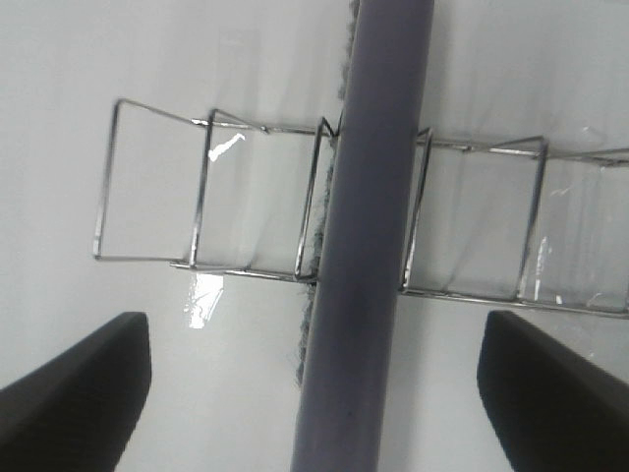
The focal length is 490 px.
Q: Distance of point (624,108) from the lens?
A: ~27.4 cm.
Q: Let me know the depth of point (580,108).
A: ~27.4 cm.
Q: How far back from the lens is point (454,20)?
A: ~27.8 cm.
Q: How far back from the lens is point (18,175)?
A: ~29.2 cm.
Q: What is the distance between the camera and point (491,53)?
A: ~27.6 cm.
